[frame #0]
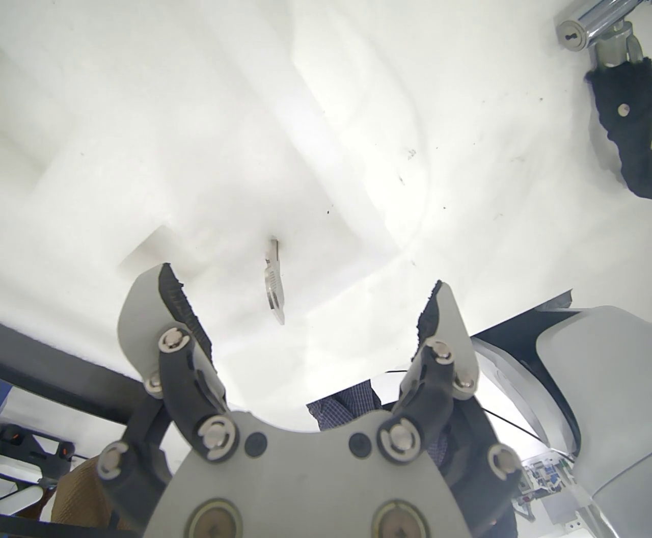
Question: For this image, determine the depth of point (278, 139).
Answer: 4.9 inches

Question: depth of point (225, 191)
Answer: 4.7 inches

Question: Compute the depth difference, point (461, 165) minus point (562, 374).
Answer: -6.9 inches

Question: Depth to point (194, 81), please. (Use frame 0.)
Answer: 3.4 inches

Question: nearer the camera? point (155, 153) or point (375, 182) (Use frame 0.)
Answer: point (155, 153)

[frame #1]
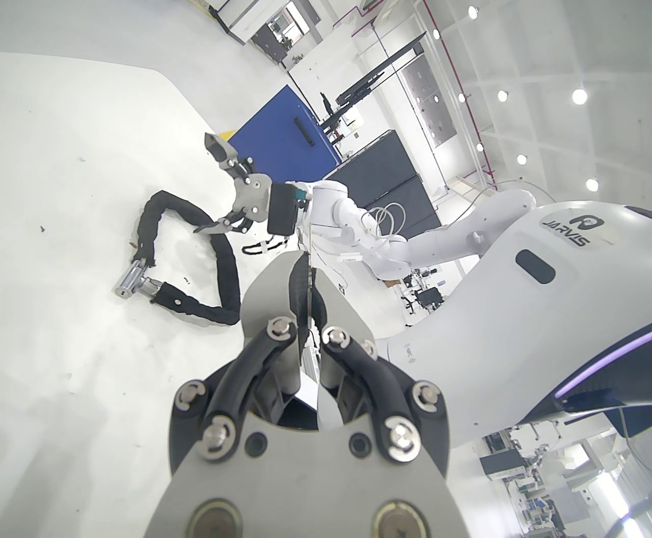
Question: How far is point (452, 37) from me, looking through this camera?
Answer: 185.6 inches

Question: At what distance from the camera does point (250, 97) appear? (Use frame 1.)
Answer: 146.1 inches

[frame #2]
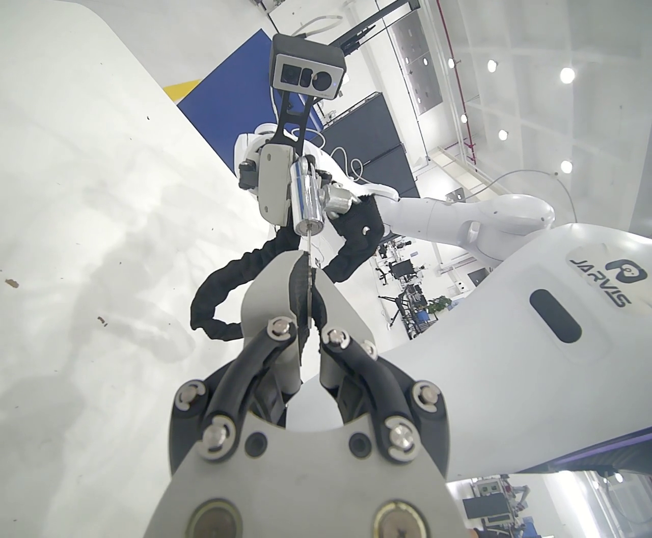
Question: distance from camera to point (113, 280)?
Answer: 10.8 inches

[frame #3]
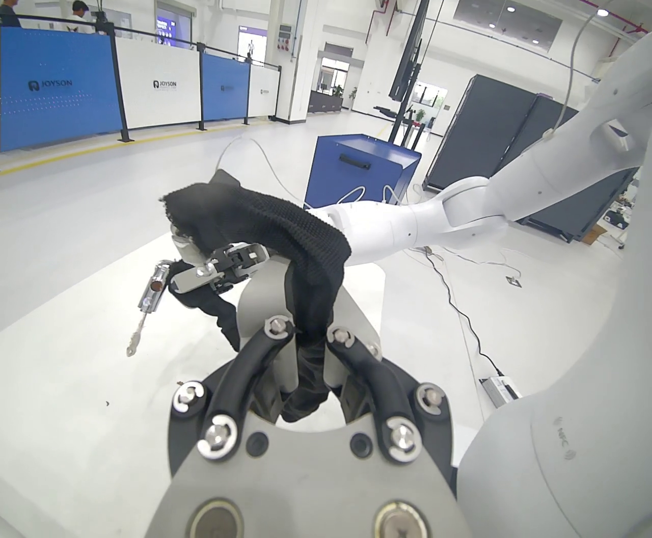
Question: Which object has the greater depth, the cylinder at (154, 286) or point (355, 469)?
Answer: the cylinder at (154, 286)

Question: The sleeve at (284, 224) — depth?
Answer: 4.3 inches

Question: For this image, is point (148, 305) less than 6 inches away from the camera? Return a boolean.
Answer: false

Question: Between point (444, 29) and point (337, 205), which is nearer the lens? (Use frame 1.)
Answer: point (337, 205)

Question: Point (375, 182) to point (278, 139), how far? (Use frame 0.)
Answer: 2.5 inches

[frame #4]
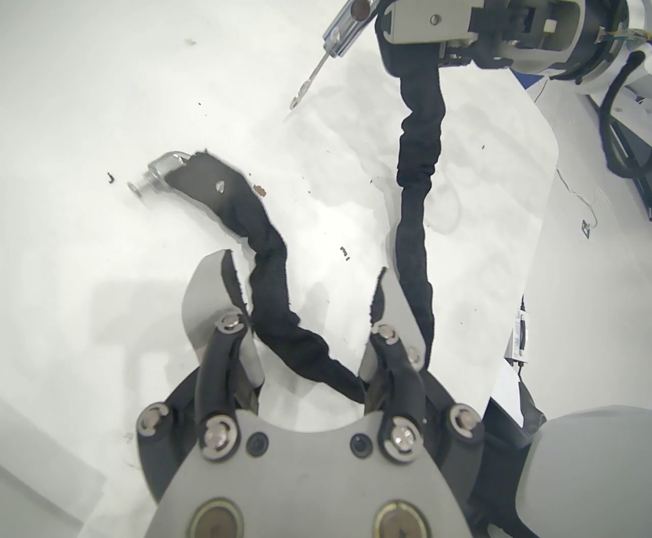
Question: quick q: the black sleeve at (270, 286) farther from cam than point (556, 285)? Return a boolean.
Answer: false

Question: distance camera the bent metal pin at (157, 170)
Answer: 5.8 inches

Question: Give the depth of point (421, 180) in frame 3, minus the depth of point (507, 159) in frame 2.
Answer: -44.3 inches

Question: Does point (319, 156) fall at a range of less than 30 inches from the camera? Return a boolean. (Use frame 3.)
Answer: false

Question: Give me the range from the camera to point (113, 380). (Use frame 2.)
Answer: 9.2 inches

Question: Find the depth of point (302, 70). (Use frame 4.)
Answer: 8.6 inches

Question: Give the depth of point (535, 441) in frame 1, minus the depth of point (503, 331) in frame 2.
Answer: 144.3 inches

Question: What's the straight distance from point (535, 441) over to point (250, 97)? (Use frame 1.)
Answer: 298.3 inches

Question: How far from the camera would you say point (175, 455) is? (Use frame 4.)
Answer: 2.4 inches

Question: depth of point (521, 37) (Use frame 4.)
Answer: 4.7 inches

